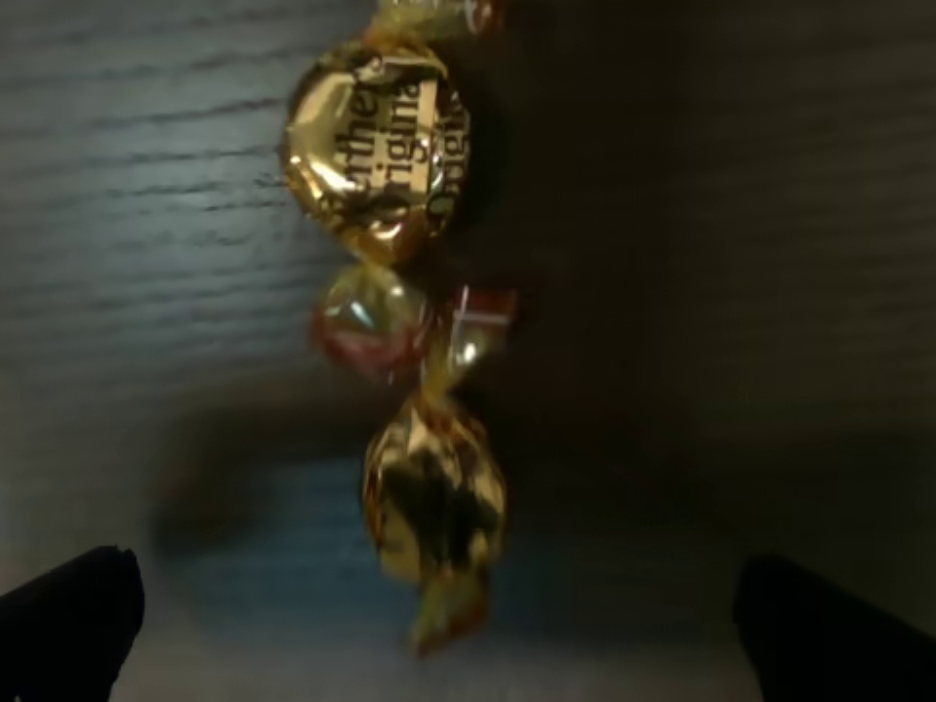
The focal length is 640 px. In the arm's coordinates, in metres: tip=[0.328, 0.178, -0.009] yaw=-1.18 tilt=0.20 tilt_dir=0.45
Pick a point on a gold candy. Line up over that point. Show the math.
Gold candy: at (377, 133)
Spot straight below the gripper: (447, 553)
Gap right in the image ≈ -0.008 m
Gap up in the image ≈ 0.061 m
Image right, in the arm's axes = (cos(yaw), sin(yaw)) = (cos(-1.18), sin(-1.18)) = (0.381, -0.925)
Image up, in the arm's axes = (-sin(yaw), cos(yaw)) = (0.925, 0.381)
Move = gap right × image right + gap up × image up = -0.008 × (0.381, -0.925) + 0.061 × (0.925, 0.381) = (0.053, 0.031) m
Goal = tip + move = (0.328, 0.178) + (0.053, 0.031) = (0.381, 0.209) m
Distance to move = √(0.053² + 0.031²) = 0.061 m
Already lined up (within 0.02 m)? 0.061 ≥ 0.02, so no
